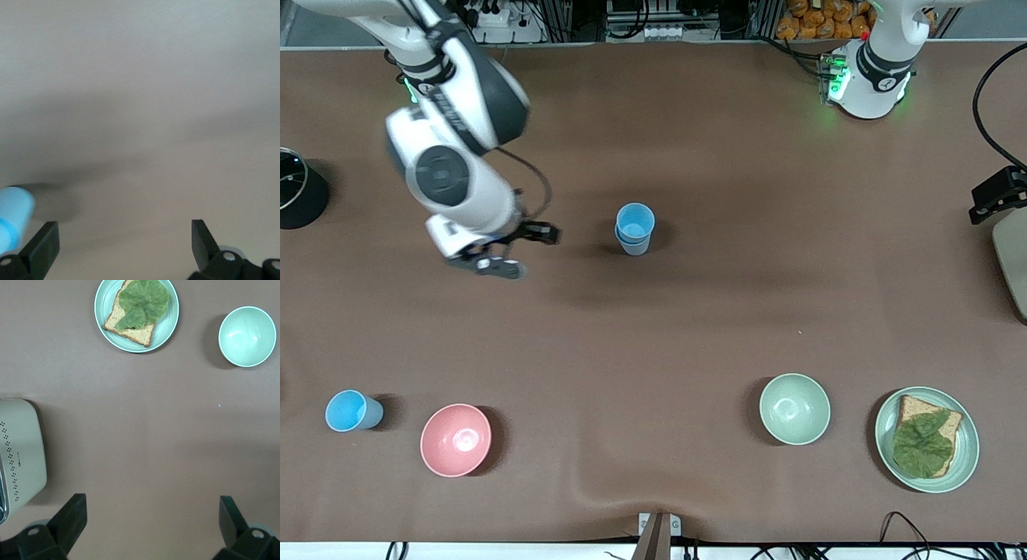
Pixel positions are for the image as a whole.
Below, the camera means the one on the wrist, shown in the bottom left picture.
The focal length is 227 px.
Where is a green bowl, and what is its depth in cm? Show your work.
Location: (247, 336)
Edge pixels: (247, 306), (247, 367)
Size in pixels = 367 - 306 = 61 px
Physical size ≈ 13.7 cm
Depth = focal length × physical size / size in pixels = 227 × 13.7 / 61 = 51.0 cm
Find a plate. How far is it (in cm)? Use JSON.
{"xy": [105, 303], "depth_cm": 53.3}
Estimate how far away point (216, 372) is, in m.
0.581
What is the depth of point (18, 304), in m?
0.539
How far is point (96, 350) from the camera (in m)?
0.562
